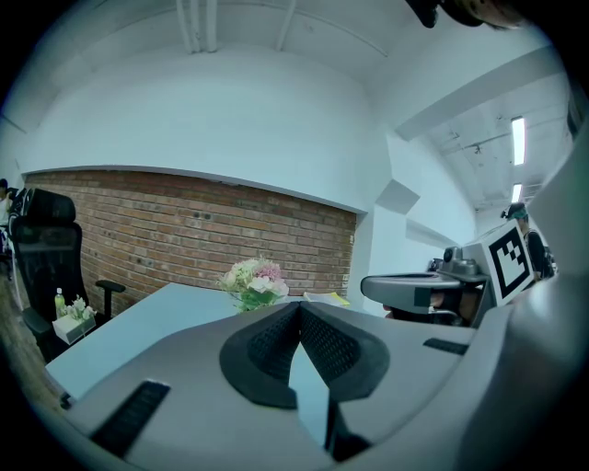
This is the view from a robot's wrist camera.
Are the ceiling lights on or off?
The ceiling lights are on.
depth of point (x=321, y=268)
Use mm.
Around 979 millimetres.
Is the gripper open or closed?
Closed, with the tips touching
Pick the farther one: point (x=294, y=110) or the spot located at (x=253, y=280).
Point (x=294, y=110).
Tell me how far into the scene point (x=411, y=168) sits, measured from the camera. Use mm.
Around 868 millimetres.
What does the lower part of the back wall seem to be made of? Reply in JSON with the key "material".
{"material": "brick"}
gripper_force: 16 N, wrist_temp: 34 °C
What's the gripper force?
16 N
